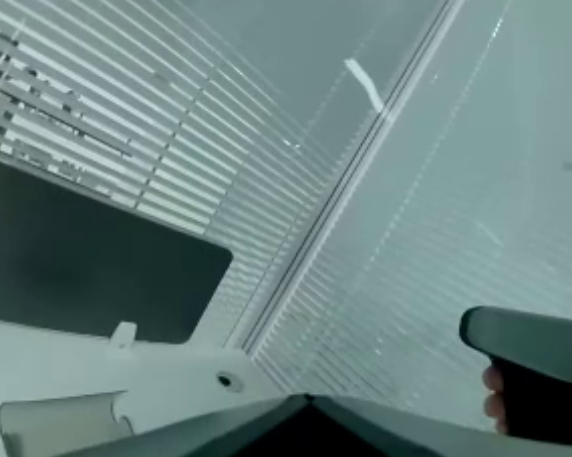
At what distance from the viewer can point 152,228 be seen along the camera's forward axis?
482 mm

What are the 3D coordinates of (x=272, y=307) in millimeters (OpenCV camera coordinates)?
(-35, 202, 765)

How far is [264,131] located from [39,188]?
1.295 ft

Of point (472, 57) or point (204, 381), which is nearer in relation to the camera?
point (204, 381)

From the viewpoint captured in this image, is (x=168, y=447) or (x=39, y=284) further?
(x=39, y=284)

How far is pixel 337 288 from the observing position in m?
0.70

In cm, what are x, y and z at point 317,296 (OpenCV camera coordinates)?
(7.6, 16.8, 72.8)

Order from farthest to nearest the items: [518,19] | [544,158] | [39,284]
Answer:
[518,19] > [544,158] > [39,284]

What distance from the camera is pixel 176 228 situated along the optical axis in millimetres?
520

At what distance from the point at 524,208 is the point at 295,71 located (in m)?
0.54

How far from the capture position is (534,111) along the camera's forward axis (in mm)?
542

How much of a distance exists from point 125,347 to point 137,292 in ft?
0.37

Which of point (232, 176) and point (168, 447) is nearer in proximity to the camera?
point (168, 447)

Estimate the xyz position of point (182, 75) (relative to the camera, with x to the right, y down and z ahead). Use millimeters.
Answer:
(-166, -244, 453)

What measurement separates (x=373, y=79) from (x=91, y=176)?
0.64 m

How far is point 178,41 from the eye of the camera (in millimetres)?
427

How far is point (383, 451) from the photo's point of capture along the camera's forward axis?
0.06 m

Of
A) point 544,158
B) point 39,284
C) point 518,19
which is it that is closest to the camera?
point 39,284

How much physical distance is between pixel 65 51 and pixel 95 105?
0.09 m

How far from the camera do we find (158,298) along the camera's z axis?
1.750 ft

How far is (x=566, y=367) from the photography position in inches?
4.15

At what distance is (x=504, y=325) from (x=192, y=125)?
0.51 m

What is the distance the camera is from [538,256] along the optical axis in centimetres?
46.7
